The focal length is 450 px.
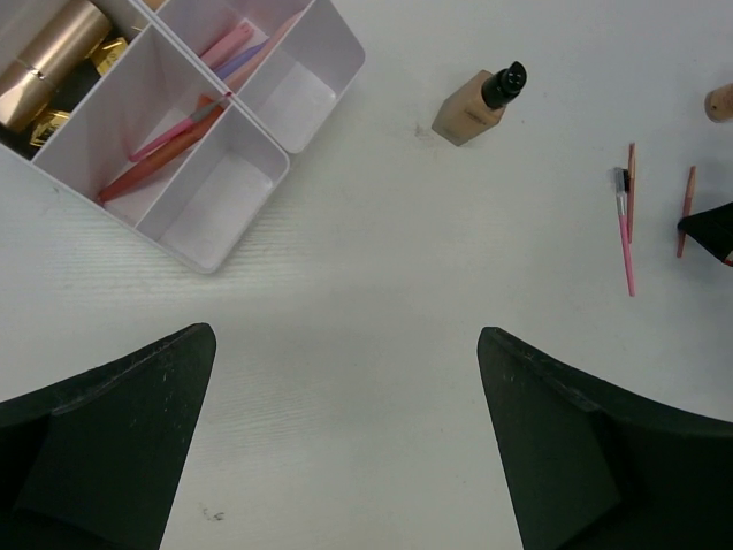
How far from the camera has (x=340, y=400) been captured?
37.1cm

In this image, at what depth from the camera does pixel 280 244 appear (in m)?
0.359

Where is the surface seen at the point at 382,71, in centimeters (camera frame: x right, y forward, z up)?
(1.4, 38.8, 17.5)

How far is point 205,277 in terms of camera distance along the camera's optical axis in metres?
0.342

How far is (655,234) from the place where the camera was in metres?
0.478

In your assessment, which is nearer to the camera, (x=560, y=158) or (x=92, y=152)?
(x=92, y=152)

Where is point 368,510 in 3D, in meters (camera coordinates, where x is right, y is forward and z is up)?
(0.002, 0.377, -0.200)

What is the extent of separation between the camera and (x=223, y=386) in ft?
1.127

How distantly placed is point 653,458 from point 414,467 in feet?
1.178

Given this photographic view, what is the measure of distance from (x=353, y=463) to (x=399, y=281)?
15.8 centimetres

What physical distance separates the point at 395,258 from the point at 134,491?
30.7 centimetres

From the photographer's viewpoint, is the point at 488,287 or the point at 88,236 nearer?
the point at 88,236

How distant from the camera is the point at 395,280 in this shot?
388 millimetres

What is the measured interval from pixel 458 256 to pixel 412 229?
5.0 centimetres

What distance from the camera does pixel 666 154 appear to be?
0.485 m

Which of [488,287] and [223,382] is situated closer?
[223,382]

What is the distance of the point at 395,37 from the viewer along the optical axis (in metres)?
0.393
